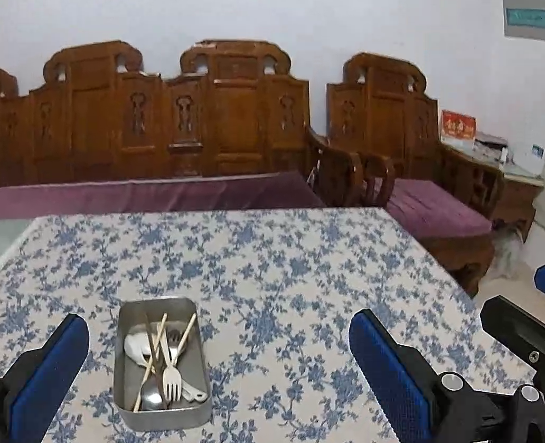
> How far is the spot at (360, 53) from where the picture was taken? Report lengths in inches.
It's about 58.5 inches away.
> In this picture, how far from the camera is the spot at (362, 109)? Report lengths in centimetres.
Around 157.3 centimetres.
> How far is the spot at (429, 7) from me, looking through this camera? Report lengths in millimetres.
It's 1436 millimetres away.
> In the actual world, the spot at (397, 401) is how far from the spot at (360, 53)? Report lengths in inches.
Looks like 68.3 inches.
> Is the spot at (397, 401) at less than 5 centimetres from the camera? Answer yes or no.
no
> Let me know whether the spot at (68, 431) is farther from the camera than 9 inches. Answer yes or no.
yes
